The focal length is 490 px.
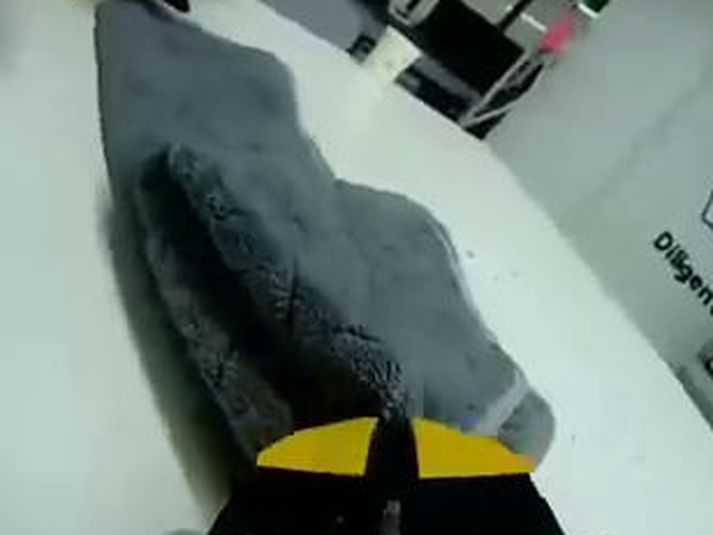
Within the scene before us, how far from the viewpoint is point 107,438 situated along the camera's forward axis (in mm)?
123

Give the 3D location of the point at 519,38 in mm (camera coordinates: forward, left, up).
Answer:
(3313, -1259, 1736)

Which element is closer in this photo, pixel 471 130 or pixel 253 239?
pixel 253 239

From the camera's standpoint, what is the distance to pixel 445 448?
9.6cm

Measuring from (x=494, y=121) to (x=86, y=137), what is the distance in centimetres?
277.0

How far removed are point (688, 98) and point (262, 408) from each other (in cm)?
274.6

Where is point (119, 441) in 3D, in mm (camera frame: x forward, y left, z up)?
(125, 68, -52)

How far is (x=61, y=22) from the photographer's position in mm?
242

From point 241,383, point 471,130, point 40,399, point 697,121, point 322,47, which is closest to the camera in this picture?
point 40,399

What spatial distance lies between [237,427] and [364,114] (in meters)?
0.480

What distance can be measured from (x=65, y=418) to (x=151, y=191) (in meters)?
0.089

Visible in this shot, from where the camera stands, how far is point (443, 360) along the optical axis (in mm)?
191

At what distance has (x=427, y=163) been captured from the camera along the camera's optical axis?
59.1 centimetres

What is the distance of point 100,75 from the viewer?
0.236 meters

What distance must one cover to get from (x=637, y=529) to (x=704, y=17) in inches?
109.83

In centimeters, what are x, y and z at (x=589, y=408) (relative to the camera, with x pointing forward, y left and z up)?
(37.8, -19.7, -12.8)

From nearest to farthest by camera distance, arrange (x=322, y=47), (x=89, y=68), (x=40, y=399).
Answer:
(x=40, y=399), (x=89, y=68), (x=322, y=47)

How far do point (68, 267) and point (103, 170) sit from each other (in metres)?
0.062

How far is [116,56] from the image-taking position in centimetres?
24.9

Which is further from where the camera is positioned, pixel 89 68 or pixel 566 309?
pixel 566 309

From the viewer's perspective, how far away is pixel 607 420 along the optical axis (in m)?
0.385

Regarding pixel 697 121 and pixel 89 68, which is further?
pixel 697 121

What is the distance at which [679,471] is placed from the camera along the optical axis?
0.424 m
